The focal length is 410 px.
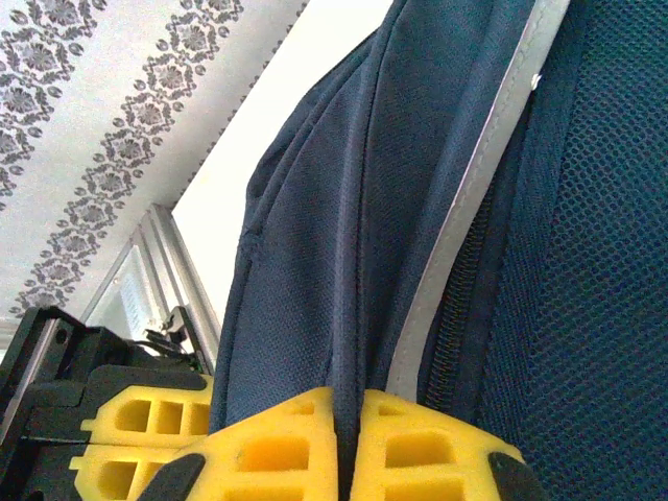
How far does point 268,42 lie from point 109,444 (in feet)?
1.900

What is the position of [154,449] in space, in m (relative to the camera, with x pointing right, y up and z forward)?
(-0.058, -0.063, 0.133)

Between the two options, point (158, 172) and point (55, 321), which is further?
point (158, 172)

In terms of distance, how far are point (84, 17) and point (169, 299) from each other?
13.60 inches

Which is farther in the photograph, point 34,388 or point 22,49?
point 22,49

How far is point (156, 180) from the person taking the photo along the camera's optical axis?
626 mm

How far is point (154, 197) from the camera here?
25.32 inches

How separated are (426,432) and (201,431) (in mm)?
99

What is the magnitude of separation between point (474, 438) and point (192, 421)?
0.106m

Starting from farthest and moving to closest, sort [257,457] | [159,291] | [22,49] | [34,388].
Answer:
1. [159,291]
2. [22,49]
3. [34,388]
4. [257,457]

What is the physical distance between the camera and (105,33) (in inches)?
19.02

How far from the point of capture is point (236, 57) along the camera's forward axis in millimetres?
573

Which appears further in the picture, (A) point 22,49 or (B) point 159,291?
(B) point 159,291

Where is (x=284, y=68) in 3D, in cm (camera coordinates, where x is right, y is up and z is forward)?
(-6.2, 23.1, 50.5)

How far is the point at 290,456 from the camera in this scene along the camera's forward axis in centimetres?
7.2

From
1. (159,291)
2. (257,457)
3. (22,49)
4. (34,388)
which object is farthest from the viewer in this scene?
(159,291)

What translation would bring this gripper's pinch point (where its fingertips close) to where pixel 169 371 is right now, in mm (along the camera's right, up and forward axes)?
(-61, -7, 56)

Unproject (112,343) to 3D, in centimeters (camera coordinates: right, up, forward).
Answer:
(-9.7, -3.9, 17.8)

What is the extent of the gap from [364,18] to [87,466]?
453 millimetres

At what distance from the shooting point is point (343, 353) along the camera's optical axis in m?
0.086

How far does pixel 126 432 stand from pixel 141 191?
0.564 meters

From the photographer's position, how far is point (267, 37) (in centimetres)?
57.5

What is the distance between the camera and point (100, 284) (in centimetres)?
68.7

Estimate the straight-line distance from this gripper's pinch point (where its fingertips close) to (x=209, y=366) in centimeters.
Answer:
39.0

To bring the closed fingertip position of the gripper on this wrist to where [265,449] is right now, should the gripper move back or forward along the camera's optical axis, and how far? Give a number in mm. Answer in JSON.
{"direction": "back", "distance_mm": 22}

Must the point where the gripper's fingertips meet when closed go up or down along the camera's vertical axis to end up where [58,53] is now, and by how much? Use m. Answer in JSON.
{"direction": "up", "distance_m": 0.269}

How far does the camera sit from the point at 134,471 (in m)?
0.131
